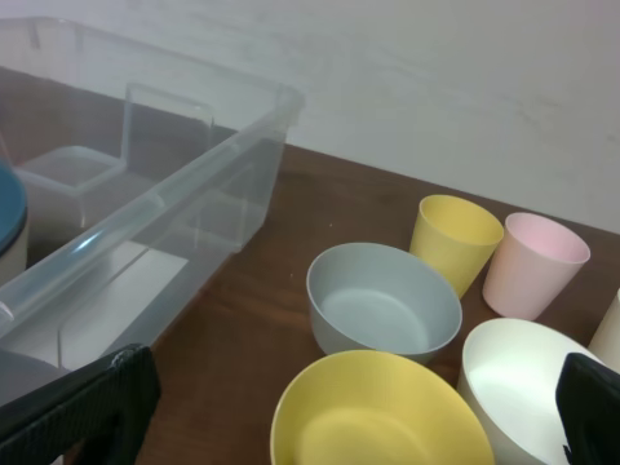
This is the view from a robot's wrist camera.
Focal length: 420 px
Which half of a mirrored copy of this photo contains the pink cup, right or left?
left
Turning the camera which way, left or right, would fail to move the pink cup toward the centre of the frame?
left
